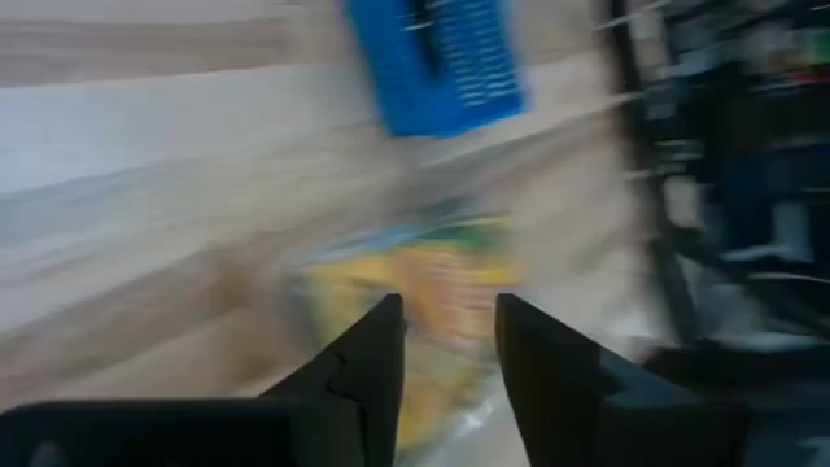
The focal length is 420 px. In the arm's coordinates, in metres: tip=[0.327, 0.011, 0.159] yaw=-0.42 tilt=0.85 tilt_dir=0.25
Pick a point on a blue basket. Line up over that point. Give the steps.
Blue basket: at (431, 108)
Spot straight below the gripper: (236, 304)
Error right in the picture ≈ 0.094 m
Error up in the picture ≈ 0.122 m
Picture right, in the arm's axes = (cos(yaw), sin(yaw)) = (cos(-0.42), sin(-0.42)) = (0.913, -0.408)
Picture up, in the arm's axes = (-sin(yaw), cos(yaw)) = (0.408, 0.913)
Move = error right × picture right + error up × picture up = 0.094 × (0.913, -0.408) + 0.122 × (0.408, 0.913) = (0.136, 0.073) m
Goal = tip + move = (0.327, 0.011) + (0.136, 0.073) = (0.463, 0.084) m
Distance to move = √(0.136² + 0.073²) = 0.154 m
Already lined up (within 0.02 m)? 0.154 ≥ 0.02, so no
